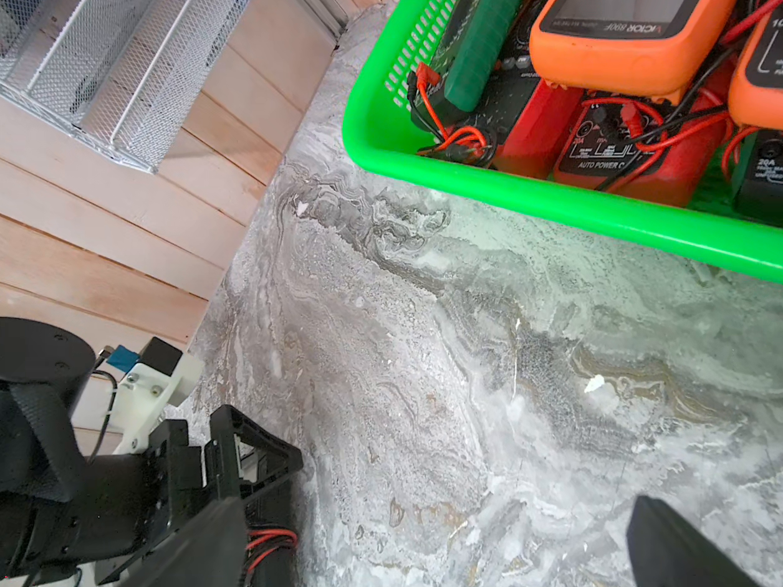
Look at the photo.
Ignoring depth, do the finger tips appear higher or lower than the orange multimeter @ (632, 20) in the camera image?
lower

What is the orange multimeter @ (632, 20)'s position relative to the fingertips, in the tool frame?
right 86mm, up 104mm and forward 160mm

